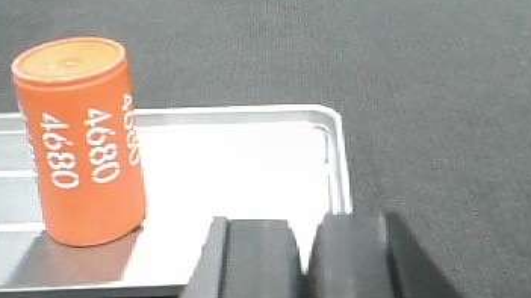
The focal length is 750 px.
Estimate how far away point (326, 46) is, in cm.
52.0
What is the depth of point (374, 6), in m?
0.58
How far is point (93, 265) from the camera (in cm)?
31.7
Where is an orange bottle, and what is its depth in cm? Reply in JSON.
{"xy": [73, 82], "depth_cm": 30.0}
